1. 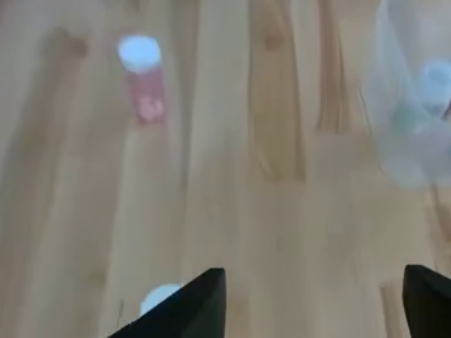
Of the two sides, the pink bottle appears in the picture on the left.
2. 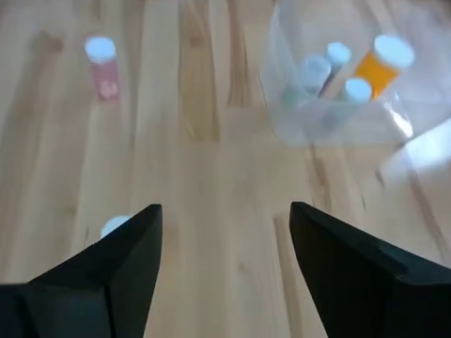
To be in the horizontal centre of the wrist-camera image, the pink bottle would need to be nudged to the right.
